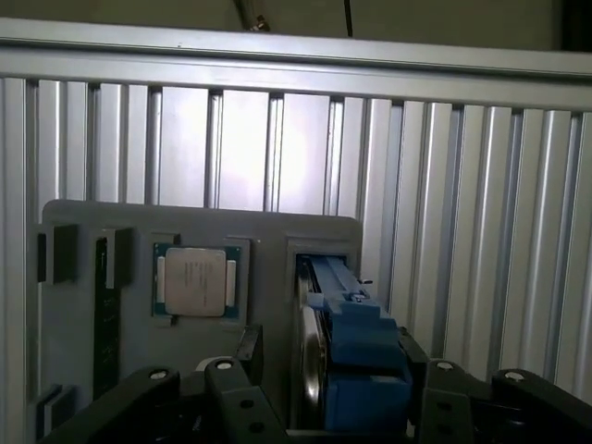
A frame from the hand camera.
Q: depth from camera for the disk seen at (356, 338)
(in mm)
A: 107
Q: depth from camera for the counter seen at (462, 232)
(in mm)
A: 242
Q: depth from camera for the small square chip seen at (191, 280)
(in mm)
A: 219
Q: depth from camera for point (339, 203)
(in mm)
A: 239
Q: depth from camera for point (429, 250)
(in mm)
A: 242
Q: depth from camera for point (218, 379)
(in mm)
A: 96
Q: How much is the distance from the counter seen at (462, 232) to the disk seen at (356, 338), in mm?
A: 166
